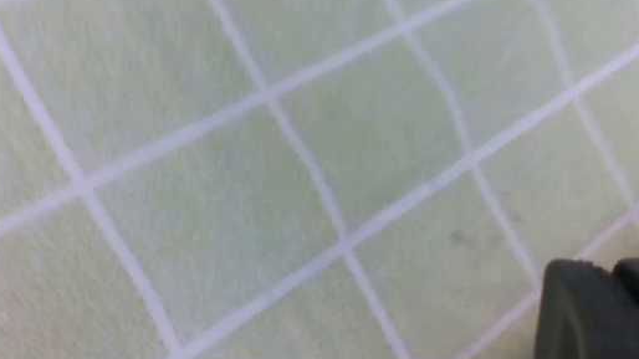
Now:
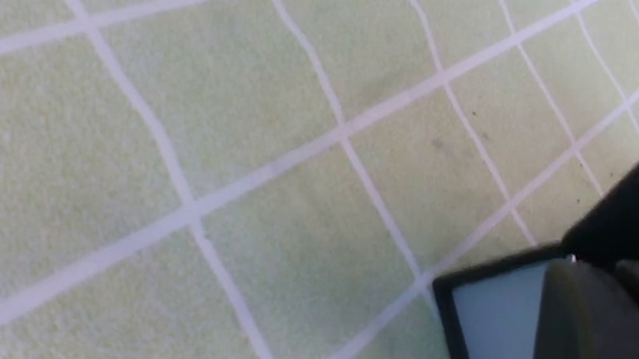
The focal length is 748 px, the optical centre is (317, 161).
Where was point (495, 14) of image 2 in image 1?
[548, 69]
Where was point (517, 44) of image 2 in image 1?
[574, 99]
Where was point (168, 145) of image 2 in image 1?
[157, 296]
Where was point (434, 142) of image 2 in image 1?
[454, 234]
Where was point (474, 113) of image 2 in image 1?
[506, 193]
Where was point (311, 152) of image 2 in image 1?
[310, 272]
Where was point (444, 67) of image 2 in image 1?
[474, 147]
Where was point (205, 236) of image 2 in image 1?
out of view
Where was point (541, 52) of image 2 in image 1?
[603, 103]
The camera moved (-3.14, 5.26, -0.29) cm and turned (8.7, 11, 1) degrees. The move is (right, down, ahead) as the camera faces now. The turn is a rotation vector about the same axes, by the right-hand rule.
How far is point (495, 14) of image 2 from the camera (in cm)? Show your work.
Same point in image 1: (548, 69)
Lens distortion: small
Corrected for the turn = (548, 69) rotated by (-8.7, -11, -1) degrees = (396, 182)
Shift in y = 182 - 14 = 168 px
Pixels from centre = 182 - 161 = 21 px
Depth = (focal length · move down - pixels from centre · move ahead) / shift = (748 · 5.26 - 21 · (-0.29)) / 168 = (3934.48 - (-6.09)) / 168 = 3940.57 / 168 = 23.5 cm
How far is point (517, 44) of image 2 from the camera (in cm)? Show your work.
Same point in image 1: (574, 99)
Lens distortion: small
Corrected for the turn = (574, 99) rotated by (-8.7, -11, -1) degrees = (421, 210)
Shift in y = 210 - 44 = 166 px
Pixels from centre = 210 - 161 = 49 px
Depth = (focal length · move down - pixels from centre · move ahead) / shift = (748 · 5.26 - 49 · (-0.29)) / 166 = (3934.48 - (-14.21)) / 166 = 3948.69 / 166 = 23.8 cm
